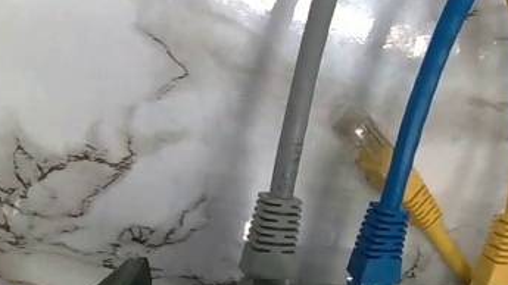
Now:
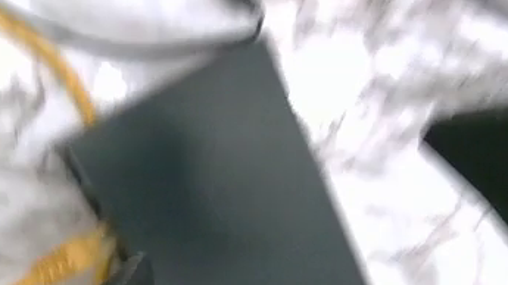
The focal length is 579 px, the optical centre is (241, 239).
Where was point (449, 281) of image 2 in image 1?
out of view
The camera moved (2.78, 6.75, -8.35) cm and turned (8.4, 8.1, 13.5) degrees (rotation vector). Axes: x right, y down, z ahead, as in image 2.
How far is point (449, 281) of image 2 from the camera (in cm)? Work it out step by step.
Same point in image 1: out of view, so can't triangulate
Depth ≈ 35.6 cm
